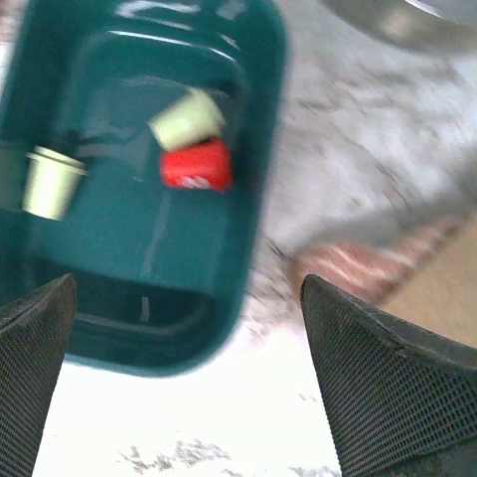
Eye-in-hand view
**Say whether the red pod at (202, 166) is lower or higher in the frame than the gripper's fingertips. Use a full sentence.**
The red pod at (202, 166) is higher in the frame.

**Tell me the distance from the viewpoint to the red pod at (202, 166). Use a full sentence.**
The camera depth at the red pod at (202, 166) is 259 millimetres.

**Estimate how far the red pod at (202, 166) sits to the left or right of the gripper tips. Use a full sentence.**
Taken left-right from the claw, the red pod at (202, 166) is located 11 millimetres right.

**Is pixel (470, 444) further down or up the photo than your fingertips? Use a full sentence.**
In the photo, pixel (470, 444) appears further down.

